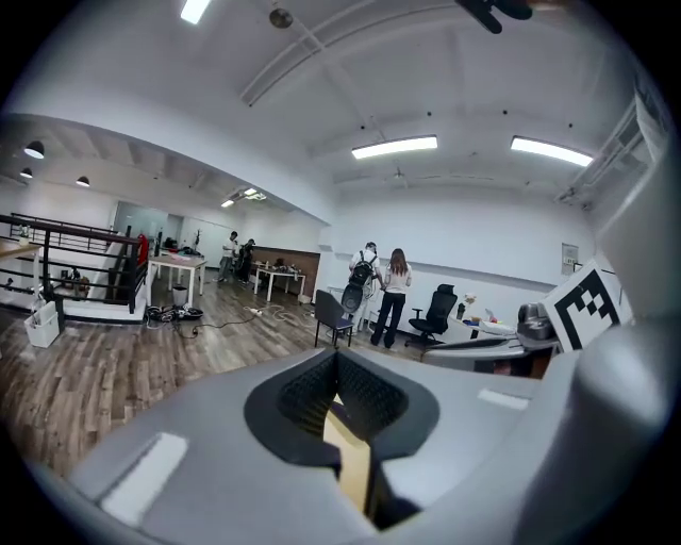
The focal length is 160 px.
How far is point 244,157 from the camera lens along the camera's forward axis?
2.019 meters

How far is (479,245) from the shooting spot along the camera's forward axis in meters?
2.485

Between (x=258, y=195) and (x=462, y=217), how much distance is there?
5.313m

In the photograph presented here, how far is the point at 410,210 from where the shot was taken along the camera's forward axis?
321.5 cm

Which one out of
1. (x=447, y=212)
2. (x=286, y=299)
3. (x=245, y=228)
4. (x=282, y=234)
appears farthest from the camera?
(x=245, y=228)

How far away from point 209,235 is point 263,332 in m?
5.846

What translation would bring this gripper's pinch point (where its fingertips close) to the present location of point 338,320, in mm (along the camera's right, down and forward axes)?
(-6, 547, 1743)

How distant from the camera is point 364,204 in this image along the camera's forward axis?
3794mm

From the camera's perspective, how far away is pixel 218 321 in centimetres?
207.7

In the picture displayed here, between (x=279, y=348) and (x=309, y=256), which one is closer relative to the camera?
(x=279, y=348)

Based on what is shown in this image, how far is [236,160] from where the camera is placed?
6.372 ft

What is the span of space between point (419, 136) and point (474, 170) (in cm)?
159.2

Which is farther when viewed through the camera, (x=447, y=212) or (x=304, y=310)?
(x=304, y=310)

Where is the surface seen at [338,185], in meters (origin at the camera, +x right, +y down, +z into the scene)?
(0.005, -2.208, 3.899)

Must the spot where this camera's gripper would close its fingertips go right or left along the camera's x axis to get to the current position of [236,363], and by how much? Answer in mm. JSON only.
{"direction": "left", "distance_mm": 1056}

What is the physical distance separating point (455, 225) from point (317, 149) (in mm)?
3283

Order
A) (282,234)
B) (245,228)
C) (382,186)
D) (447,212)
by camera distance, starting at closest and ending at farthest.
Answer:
(447,212) → (382,186) → (282,234) → (245,228)

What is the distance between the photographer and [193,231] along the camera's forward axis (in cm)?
500.2

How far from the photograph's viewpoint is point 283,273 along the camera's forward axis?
161.14 inches

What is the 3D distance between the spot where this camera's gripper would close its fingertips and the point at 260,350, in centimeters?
208.3

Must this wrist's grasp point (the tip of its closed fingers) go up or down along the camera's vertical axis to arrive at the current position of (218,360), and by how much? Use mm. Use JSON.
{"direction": "down", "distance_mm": 873}

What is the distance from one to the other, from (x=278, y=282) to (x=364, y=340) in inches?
158.16

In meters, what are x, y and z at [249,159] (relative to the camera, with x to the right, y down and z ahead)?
(-1.443, -1.805, 2.100)

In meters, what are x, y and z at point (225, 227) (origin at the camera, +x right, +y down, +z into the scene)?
(-4.817, -1.832, 5.873)

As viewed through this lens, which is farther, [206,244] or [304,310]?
[206,244]

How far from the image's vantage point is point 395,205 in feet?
11.130

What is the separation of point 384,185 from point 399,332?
338.8 cm
